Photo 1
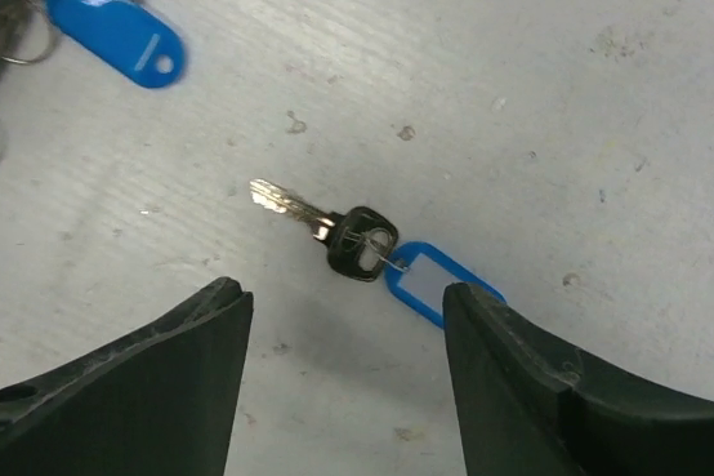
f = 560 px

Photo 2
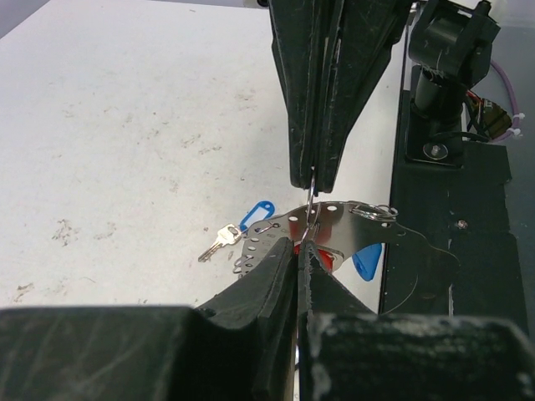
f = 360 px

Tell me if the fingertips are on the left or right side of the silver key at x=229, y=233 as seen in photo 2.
right
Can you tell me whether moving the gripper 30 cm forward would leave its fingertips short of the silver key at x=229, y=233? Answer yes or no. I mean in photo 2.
No.
